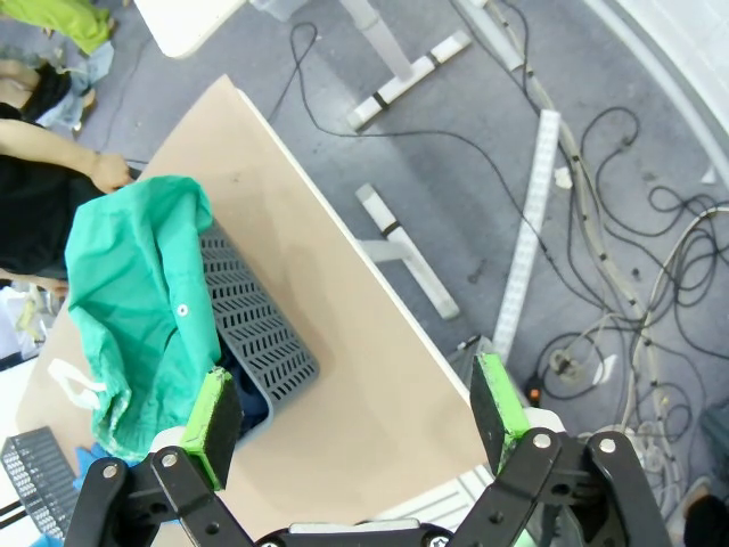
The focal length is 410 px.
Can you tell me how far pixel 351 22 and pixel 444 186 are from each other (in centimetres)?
72.4

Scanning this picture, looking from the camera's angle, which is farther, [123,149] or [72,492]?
[123,149]

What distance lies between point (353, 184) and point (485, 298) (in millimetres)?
578

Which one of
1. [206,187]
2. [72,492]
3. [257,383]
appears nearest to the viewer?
[257,383]

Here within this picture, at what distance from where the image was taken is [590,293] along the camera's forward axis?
1166mm

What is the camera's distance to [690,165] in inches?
39.37

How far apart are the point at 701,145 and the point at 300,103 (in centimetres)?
141.9

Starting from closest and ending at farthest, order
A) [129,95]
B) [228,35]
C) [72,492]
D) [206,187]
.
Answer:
1. [206,187]
2. [72,492]
3. [228,35]
4. [129,95]

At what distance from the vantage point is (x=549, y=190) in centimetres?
117.4

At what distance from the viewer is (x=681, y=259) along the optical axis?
104.5 centimetres

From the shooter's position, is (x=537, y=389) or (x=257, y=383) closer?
(x=257, y=383)

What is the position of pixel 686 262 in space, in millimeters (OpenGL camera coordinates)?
(1017, 68, -1040)

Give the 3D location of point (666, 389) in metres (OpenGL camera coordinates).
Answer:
(0.998, -0.348, -1.091)

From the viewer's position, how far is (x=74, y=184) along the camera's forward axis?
2.301ft

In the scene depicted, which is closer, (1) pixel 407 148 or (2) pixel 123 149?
(1) pixel 407 148

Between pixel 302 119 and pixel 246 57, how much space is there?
1.360ft

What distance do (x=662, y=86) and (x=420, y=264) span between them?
3.405 ft

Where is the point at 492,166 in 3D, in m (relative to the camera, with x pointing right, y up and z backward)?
(0.398, 0.368, -1.233)

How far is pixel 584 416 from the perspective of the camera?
1.20 m

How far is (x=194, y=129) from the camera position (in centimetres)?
51.9

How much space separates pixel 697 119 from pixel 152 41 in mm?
2356

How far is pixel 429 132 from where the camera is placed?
128.4 centimetres

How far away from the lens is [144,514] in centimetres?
8.3
